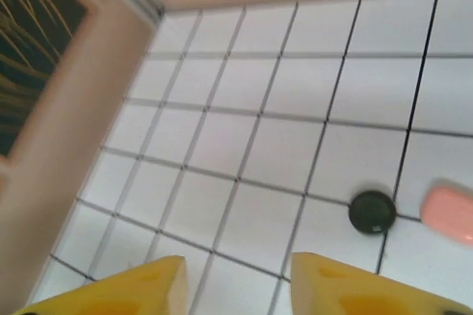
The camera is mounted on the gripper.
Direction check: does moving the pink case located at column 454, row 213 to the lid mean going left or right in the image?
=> left
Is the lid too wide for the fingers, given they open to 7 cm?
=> no
